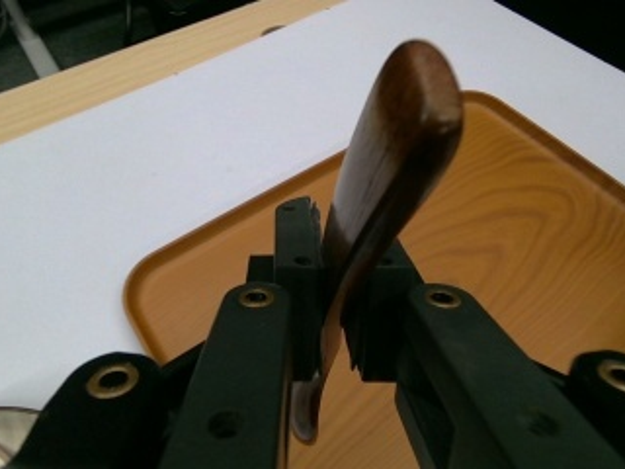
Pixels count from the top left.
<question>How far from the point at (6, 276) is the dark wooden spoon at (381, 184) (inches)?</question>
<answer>12.9</answer>
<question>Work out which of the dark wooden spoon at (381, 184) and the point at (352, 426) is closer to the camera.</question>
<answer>dark wooden spoon at (381, 184)</answer>
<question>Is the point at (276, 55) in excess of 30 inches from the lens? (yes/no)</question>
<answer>no</answer>
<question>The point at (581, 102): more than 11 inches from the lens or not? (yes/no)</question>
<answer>yes</answer>
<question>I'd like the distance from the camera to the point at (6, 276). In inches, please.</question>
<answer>11.5</answer>
